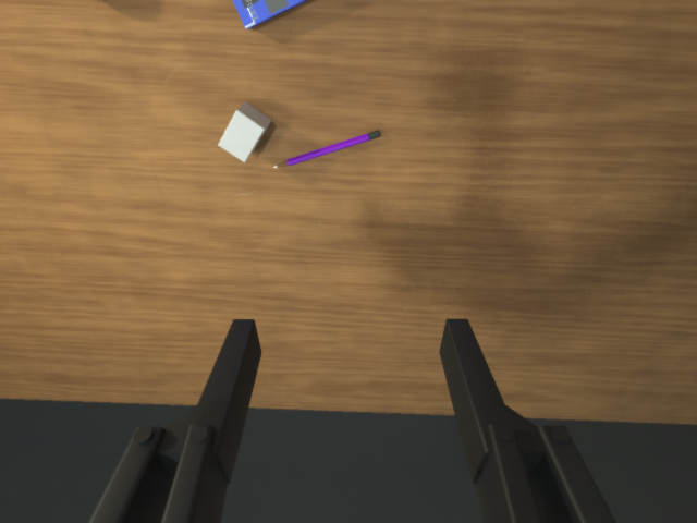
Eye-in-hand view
**does the block seen at <244, 132> sit further than 30 inches away from the lens
Yes or no?**
No.

**Work out how far the pencil seen at <330, 148> is from the camera's viewpoint. Give it in inches.**
I'd say 14.7 inches.

**checking depth order, point <77, 171> or point <490, 41> nearer the camera?**
Point <490, 41> is closest.

**Please report the distance between the lens and point <261, 196>. Give it in inches.**
Around 16.3 inches.

**If I'm looking through this camera, how far away is point <59, 90>? Give it in inches.**
14.0 inches, roughly.

**For this image, determine the depth of point <154, 367>. Give it in inches.**
Close to 23.0 inches.

**For the log: distance between the pencil seen at <330, 148> and the block seen at <244, 132>? Give it in inches.**
They're about 3.3 inches apart.

**Estimate the distance between the camera and point <386, 373>. Give it in inches.**
Approximately 22.8 inches.

